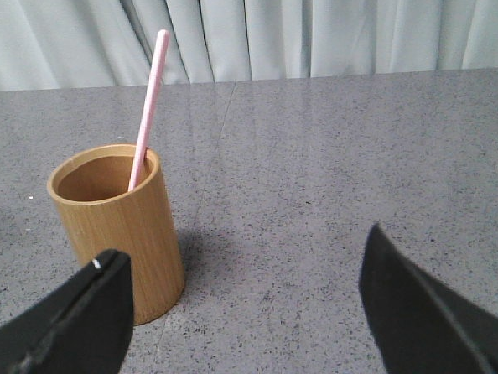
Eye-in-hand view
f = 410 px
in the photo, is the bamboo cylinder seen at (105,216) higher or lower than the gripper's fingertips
higher
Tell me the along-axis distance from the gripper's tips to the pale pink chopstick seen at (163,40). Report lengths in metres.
0.229 m
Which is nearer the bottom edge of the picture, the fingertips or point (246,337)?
point (246,337)
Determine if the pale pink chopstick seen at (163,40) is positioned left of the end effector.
yes
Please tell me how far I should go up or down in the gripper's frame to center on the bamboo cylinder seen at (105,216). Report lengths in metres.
0.062 m down
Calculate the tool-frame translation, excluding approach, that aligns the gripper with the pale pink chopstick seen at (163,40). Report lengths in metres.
0.060 m to the left, 0.048 m up
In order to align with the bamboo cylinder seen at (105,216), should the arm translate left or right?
left
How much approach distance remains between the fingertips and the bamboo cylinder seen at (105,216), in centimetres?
15.3 cm
